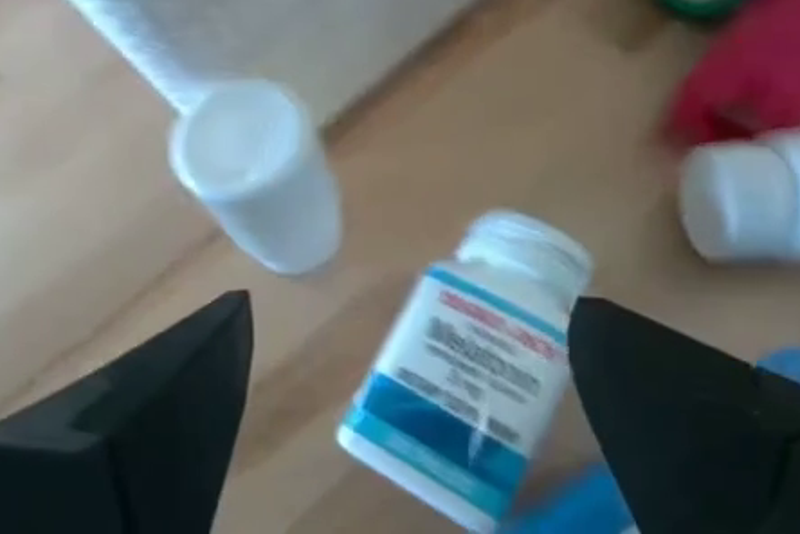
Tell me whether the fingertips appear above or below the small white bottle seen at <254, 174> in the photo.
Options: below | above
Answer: below
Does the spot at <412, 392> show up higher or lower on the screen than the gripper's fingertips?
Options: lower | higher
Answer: lower
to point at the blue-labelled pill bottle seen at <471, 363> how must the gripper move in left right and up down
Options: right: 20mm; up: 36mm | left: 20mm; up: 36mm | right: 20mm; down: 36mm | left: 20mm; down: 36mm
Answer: right: 20mm; down: 36mm
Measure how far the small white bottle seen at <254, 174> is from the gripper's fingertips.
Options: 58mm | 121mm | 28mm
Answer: 58mm
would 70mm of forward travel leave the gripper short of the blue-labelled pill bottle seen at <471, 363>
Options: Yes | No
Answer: No
